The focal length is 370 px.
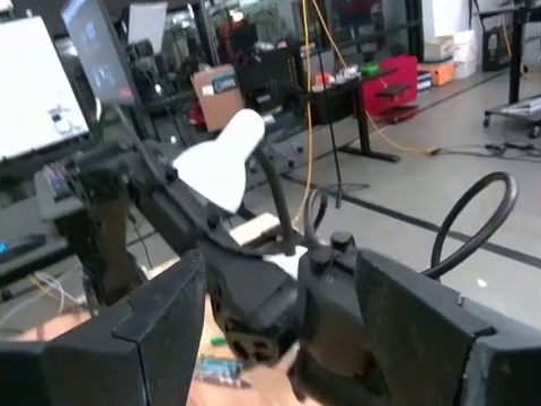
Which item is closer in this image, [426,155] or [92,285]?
[92,285]

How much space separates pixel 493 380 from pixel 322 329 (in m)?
0.175

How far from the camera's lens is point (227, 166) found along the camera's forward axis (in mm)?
574

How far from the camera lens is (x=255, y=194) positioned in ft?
10.588

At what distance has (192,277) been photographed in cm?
8.3

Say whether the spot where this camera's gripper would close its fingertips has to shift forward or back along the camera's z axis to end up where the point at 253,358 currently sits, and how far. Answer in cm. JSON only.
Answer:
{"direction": "forward", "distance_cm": 17.1}

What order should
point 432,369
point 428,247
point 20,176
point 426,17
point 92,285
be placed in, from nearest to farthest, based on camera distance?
point 432,369 → point 92,285 → point 428,247 → point 20,176 → point 426,17

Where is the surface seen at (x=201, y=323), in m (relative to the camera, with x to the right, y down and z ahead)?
(-0.018, 0.032, 0.095)

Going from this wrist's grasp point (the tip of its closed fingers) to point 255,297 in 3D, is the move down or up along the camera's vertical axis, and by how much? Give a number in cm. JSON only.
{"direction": "down", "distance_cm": 5.5}

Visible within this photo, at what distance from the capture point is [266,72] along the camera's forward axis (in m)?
2.257

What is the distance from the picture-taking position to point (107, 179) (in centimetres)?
35.7

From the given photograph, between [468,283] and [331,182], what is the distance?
1.490 meters

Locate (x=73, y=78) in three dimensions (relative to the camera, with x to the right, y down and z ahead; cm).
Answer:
(-156.7, -99.2, 281.2)

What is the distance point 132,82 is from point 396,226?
1830mm

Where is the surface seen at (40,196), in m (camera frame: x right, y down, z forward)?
(-0.689, -0.018, 1.050)

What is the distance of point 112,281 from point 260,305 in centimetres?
39.2

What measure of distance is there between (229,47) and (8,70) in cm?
201.7

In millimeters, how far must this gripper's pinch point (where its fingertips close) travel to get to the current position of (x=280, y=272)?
206

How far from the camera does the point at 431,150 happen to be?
319.6 centimetres

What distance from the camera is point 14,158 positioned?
2.714 m

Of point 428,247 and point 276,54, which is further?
point 276,54

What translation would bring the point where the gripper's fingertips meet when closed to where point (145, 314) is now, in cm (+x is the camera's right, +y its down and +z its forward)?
(-2.7, 0.2, -4.5)

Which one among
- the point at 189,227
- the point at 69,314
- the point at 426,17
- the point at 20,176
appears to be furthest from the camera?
the point at 426,17

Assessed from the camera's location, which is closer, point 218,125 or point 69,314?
point 69,314

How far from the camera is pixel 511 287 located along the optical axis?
1.685 metres

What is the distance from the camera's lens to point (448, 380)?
0.066 meters

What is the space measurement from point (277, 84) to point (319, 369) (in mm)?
2275
